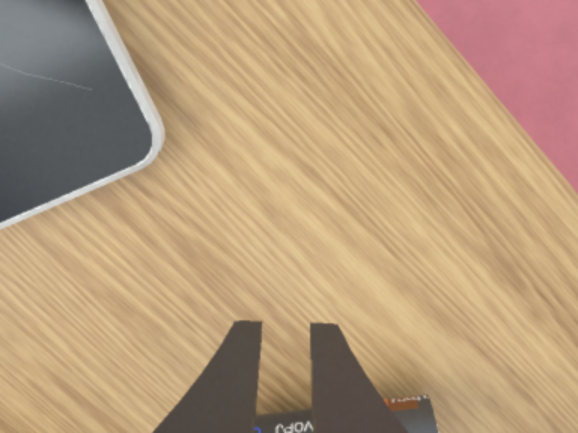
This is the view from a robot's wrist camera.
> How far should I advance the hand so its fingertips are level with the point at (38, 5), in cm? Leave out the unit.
3.5
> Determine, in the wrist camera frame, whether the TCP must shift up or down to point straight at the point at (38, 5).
up
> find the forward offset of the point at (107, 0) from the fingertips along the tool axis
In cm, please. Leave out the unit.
4.3
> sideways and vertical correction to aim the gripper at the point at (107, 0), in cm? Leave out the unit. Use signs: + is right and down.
-4.9, -7.3
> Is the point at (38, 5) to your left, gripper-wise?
Yep.
